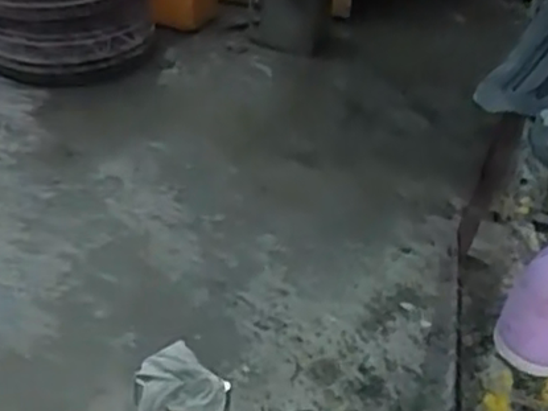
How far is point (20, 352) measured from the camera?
177.1 cm

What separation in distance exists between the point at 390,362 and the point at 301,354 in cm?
19.9

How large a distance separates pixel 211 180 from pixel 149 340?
0.661 m

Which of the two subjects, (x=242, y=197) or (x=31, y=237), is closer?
(x=31, y=237)

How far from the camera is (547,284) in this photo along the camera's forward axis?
77.1 cm

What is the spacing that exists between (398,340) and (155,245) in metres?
0.647

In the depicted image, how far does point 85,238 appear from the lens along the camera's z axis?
2.028m

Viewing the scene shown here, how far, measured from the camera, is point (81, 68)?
103.90 inches

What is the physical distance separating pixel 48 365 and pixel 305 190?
890 millimetres

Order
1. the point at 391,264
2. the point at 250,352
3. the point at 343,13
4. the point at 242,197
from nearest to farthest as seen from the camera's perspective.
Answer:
the point at 250,352
the point at 391,264
the point at 242,197
the point at 343,13

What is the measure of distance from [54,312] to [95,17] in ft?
3.781

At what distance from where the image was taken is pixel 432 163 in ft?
7.645

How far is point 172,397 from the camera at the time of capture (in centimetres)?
137.4

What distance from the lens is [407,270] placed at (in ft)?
6.625

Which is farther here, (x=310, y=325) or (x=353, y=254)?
(x=353, y=254)

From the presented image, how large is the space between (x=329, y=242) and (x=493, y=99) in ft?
3.144

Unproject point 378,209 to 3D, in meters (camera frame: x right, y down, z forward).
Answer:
(0.292, 0.011, 2.225)

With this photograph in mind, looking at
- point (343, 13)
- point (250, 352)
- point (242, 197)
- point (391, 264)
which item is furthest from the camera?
point (343, 13)

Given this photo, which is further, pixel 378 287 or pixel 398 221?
pixel 398 221

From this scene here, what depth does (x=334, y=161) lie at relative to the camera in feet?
7.781

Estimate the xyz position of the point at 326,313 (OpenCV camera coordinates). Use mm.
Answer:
(125, 257, 1889)

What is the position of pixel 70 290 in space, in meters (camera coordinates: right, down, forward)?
(-0.489, 0.203, 1.904)

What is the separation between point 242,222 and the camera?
7.159 feet
